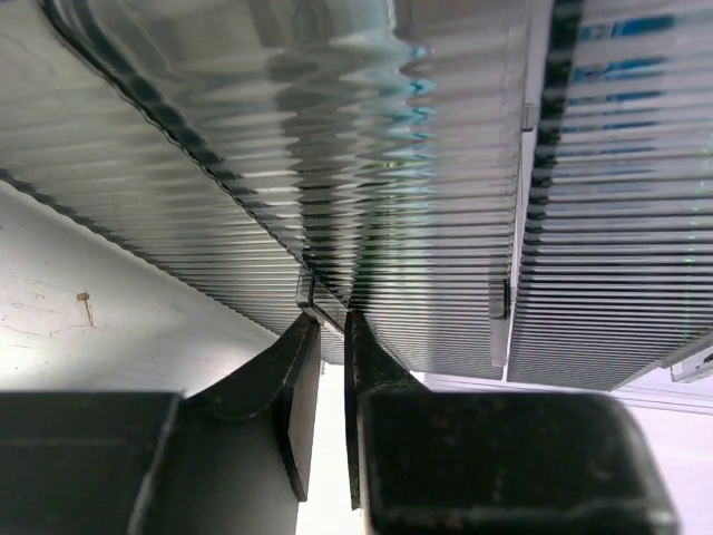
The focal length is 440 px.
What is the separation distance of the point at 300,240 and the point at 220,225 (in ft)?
0.07

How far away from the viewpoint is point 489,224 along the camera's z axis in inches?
3.49

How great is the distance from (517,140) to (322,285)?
0.271 ft

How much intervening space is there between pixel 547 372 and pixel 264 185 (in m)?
0.18

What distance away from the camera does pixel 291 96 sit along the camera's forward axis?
6.2 cm

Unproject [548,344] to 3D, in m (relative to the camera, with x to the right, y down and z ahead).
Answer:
(0.075, 0.027, 0.163)

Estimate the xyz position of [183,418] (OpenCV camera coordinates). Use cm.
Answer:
(-1.5, 1.4, 4.0)

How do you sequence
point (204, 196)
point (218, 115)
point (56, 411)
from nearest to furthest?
point (56, 411) < point (218, 115) < point (204, 196)

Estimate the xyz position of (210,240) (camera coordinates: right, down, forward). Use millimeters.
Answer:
(-37, -9, 118)

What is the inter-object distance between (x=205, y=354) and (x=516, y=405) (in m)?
0.15

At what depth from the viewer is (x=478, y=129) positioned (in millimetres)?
62

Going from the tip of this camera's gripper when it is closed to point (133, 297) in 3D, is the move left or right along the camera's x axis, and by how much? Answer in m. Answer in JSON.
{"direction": "left", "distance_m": 0.060}

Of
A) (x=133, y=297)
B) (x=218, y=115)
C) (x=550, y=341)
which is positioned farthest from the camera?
(x=550, y=341)

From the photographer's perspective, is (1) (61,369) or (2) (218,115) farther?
(1) (61,369)

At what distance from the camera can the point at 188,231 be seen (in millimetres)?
114

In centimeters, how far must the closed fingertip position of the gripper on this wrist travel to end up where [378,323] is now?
2.5

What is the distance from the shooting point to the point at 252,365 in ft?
0.32

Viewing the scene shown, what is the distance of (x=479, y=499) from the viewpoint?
0.03m

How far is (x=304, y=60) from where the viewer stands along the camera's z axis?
5.5cm

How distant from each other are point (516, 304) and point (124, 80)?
0.11 metres

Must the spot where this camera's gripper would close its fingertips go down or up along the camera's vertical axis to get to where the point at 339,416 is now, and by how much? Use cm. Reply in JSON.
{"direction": "down", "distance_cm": 8.4}

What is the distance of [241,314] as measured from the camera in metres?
0.19

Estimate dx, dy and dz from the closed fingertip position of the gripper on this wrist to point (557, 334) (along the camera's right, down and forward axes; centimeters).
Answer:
(7.8, 0.5, 0.1)

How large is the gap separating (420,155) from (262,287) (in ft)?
0.30

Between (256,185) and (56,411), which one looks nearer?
(56,411)

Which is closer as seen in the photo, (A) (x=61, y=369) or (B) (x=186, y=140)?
(B) (x=186, y=140)

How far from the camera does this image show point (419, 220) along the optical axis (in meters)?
0.09
